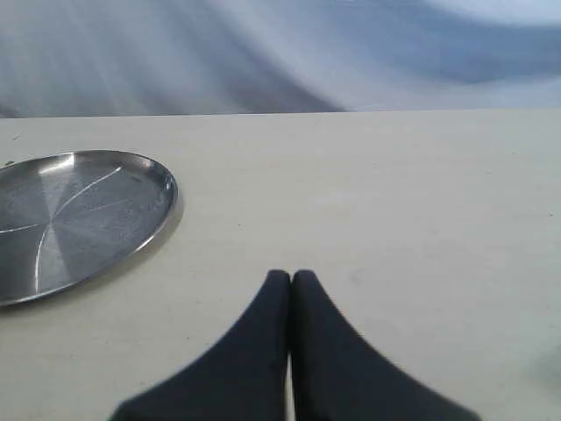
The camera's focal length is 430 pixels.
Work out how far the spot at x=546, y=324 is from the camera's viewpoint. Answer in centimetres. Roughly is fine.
33 cm
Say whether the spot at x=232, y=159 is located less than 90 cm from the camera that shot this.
yes
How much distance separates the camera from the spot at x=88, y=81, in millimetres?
1159 mm
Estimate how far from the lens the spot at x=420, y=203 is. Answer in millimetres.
475 mm
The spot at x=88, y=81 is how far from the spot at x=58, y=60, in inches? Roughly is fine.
3 in
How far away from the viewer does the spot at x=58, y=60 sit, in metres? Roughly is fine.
1.13 m
